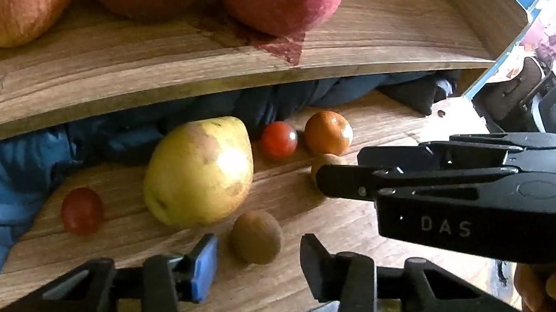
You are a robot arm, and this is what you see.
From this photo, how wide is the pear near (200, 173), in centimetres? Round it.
6 cm
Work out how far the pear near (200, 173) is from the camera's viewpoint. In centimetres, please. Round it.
14 cm
